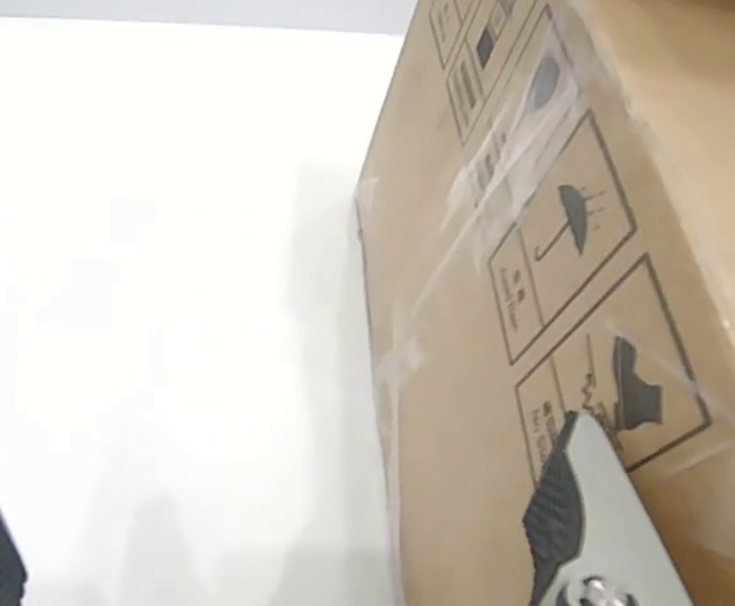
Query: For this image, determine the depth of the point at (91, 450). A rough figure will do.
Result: about 219 mm
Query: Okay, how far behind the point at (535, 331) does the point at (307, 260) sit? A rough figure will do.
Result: about 159 mm
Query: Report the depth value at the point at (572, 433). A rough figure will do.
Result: about 110 mm
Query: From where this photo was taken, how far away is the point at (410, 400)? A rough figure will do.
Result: about 224 mm
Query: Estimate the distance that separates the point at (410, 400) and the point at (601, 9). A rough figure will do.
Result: about 130 mm
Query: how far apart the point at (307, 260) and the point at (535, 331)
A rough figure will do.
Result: about 173 mm
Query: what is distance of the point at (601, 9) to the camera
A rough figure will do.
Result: about 134 mm
